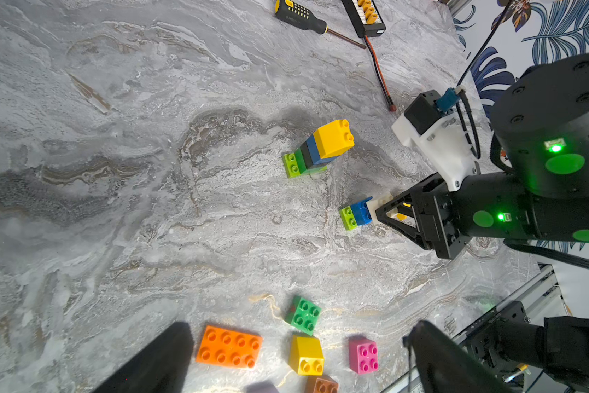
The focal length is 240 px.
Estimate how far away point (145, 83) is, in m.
0.281
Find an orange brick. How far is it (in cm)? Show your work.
Pixel: (229, 348)
Edges: (200, 343), (257, 355)
Apparent span = √((257 − 200)² + (355 − 343)²) = 58 px
Real span ≈ 6.1 cm
Distance from the camera = focal length × real span ÷ apparent span = 240 × 6.1 ÷ 58 = 25.2 cm
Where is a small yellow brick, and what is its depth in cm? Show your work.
Pixel: (333, 136)
Edges: (316, 144), (350, 133)
Apparent span = √((350 − 316)² + (144 − 133)²) = 36 px
Real span ≈ 4.1 cm
Distance from the camera = focal length × real span ÷ apparent span = 240 × 4.1 ÷ 36 = 27.3 cm
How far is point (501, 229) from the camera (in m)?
0.218
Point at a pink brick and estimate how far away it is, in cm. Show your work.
Pixel: (363, 351)
Edges: (349, 356), (377, 355)
Apparent span = √((377 − 349)² + (356 − 355)²) = 28 px
Real span ≈ 3.8 cm
Distance from the camera = focal length × real span ÷ apparent span = 240 × 3.8 ÷ 28 = 32.6 cm
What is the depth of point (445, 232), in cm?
24.4
